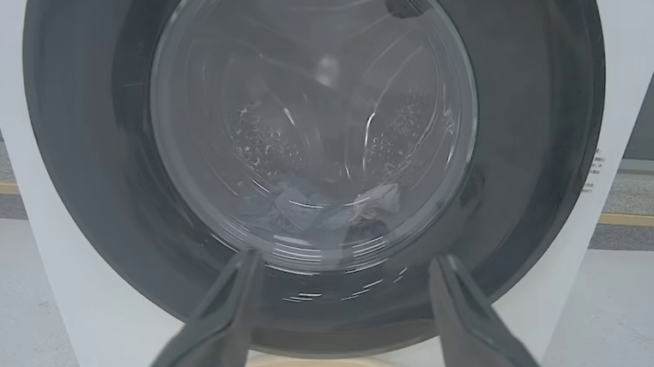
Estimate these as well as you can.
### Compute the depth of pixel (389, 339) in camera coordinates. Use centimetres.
Looking through the camera, pixel (389, 339) is about 43.9 cm away.

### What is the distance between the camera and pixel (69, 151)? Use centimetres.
The camera is separated from pixel (69, 151) by 40.9 cm.

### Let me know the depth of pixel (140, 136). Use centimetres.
Pixel (140, 136) lies at roughly 43.3 cm from the camera.

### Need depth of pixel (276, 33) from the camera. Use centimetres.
As far as I can tell, pixel (276, 33) is 41.7 cm from the camera.

